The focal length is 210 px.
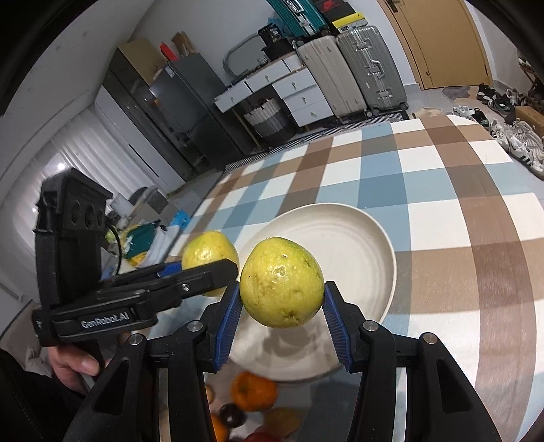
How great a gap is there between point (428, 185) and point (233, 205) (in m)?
0.374

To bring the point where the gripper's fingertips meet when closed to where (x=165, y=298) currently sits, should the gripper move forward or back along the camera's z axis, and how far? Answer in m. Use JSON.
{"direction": "back", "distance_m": 0.022}

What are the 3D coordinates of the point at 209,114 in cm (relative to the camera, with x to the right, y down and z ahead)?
(-79.2, -132.4, 191.0)

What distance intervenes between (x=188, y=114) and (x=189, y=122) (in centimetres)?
10.9

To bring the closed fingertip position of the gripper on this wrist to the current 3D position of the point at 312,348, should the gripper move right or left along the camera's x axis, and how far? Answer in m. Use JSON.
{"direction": "right", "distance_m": 0.026}

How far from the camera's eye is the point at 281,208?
1.114 feet

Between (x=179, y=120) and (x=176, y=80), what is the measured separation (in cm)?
56.0

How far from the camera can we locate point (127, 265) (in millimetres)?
683

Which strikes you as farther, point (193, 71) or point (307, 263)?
point (193, 71)

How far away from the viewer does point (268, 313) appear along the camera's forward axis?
0.308 feet

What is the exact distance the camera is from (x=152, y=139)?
101.60 inches

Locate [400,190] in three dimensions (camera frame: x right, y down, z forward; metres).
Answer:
(0.149, -0.057, 0.229)

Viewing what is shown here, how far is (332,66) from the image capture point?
1.213 m

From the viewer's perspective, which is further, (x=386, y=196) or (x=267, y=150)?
(x=267, y=150)

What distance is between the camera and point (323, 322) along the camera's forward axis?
0.176 metres

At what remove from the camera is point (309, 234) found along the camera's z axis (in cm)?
25.4

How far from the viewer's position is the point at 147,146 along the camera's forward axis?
2721mm

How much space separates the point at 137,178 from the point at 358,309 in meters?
4.209

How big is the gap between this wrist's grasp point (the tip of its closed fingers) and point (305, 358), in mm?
78

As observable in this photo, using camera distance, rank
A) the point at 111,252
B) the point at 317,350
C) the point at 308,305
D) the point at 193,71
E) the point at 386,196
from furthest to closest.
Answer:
the point at 193,71 > the point at 111,252 > the point at 386,196 > the point at 317,350 > the point at 308,305

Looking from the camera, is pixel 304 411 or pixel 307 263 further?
pixel 304 411

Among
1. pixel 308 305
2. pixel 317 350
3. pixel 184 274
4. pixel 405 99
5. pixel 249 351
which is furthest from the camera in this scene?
pixel 405 99

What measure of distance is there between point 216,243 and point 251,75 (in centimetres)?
197.7

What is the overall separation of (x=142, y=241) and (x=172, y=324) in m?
0.680

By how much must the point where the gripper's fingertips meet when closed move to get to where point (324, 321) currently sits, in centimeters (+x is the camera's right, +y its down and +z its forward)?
(3.8, 4.1, 4.7)

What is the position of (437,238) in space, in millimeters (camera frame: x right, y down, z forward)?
(153, 3, 165)

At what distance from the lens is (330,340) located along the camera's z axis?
16.0 centimetres
